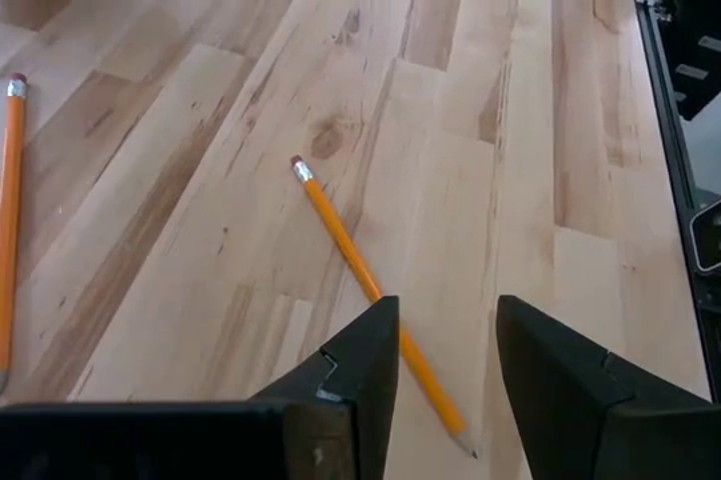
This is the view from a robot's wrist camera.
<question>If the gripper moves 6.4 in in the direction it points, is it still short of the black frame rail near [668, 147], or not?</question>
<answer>yes</answer>
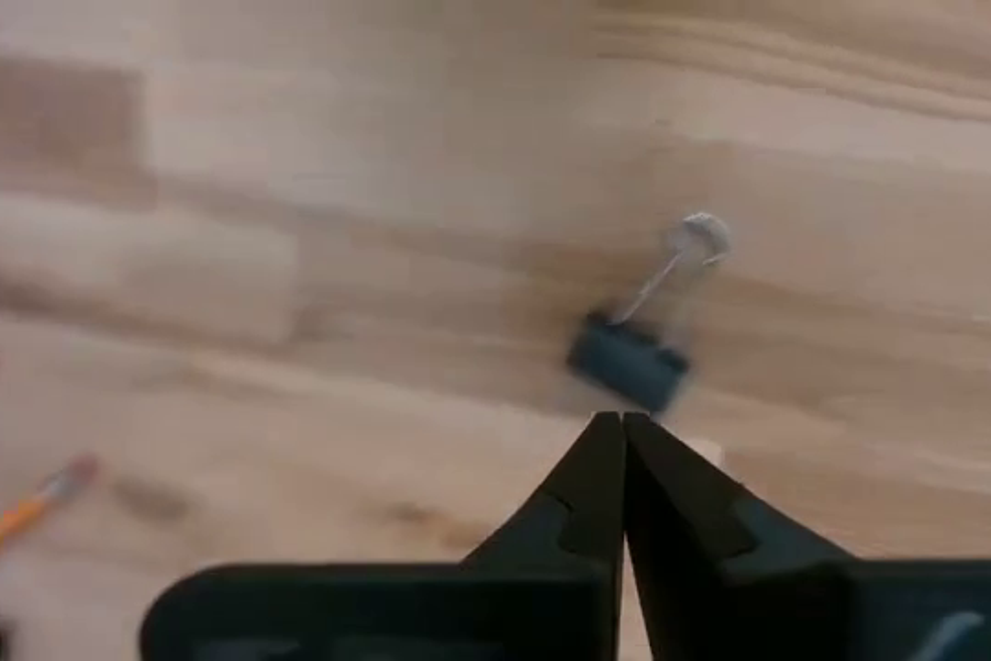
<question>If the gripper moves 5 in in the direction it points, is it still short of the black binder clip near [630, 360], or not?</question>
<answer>no</answer>
